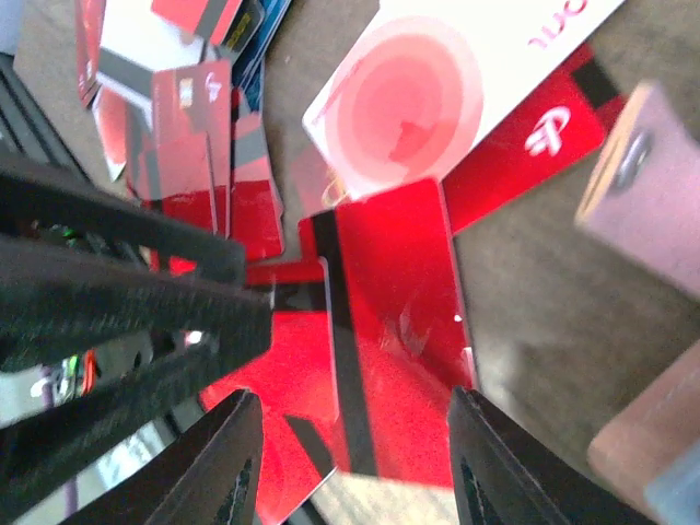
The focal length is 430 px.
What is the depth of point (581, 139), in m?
0.095
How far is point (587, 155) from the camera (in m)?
0.095
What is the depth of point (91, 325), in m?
0.080
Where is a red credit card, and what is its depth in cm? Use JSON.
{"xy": [401, 343], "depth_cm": 12.4}
